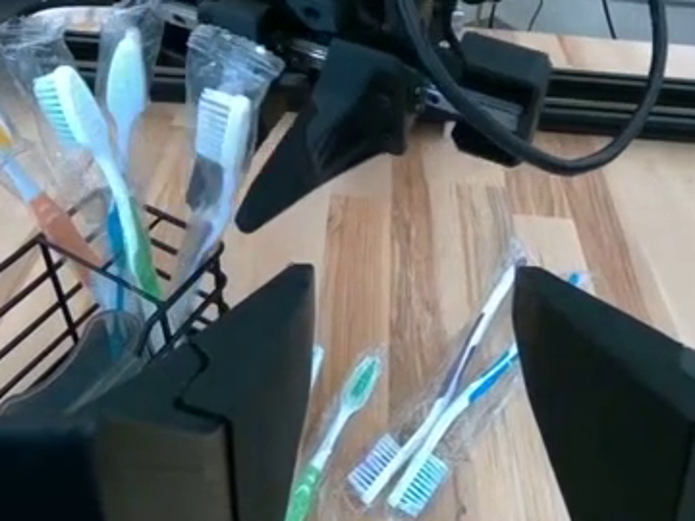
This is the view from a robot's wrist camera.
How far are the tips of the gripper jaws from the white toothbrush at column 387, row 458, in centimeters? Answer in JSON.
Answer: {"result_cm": 22}
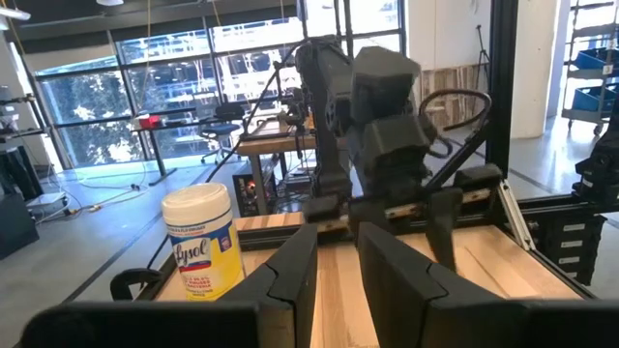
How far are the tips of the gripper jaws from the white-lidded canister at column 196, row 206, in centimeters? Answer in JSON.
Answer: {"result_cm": 40}
